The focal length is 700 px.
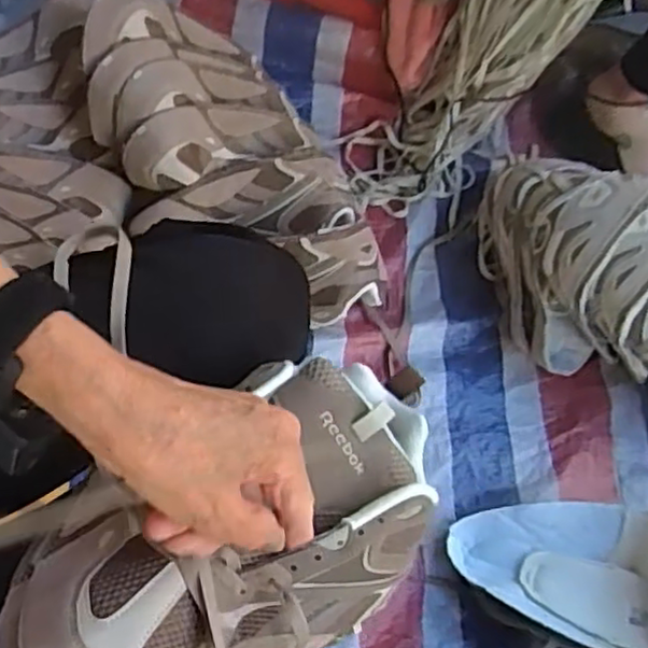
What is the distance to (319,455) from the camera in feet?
1.219

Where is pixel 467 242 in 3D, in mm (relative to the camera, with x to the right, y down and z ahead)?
(178, -101, 1053)

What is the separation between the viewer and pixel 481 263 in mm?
1043

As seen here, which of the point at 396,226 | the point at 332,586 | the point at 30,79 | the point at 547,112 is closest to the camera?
the point at 332,586

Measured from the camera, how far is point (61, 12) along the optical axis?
83.0 centimetres

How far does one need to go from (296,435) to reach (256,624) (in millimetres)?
118

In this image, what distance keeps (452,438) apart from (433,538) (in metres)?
0.134

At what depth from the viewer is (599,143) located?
3.899 ft

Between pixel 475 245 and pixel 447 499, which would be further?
pixel 475 245

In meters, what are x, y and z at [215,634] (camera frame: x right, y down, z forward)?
(-0.056, 0.161, 0.344)

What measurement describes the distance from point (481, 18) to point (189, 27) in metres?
0.334

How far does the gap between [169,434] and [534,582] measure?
678 mm

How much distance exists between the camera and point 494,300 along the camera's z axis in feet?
3.327

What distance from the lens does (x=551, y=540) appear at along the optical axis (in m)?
0.861

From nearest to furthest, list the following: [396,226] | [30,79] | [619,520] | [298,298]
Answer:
1. [298,298]
2. [30,79]
3. [619,520]
4. [396,226]

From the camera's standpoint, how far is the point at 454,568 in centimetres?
82.7

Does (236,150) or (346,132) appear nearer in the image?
(236,150)

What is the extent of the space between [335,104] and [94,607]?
901 mm

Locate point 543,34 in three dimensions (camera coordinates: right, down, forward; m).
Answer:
(0.225, -0.313, 0.915)

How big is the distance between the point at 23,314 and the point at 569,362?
0.833 metres

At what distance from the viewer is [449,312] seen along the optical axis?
3.224 ft

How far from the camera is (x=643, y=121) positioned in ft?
3.515
